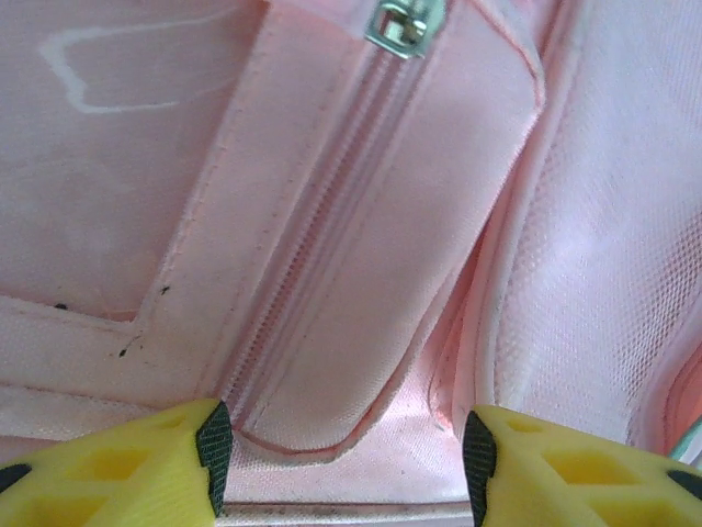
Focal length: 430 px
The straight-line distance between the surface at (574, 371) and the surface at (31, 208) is 0.14m.
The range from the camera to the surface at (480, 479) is 0.08m.
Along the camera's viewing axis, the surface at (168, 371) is 0.09m out.
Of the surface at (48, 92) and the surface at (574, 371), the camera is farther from the surface at (574, 371).
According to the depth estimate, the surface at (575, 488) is 0.06m from the camera.
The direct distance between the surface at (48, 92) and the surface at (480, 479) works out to 0.11m.
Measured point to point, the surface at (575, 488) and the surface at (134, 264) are 0.08m apart.
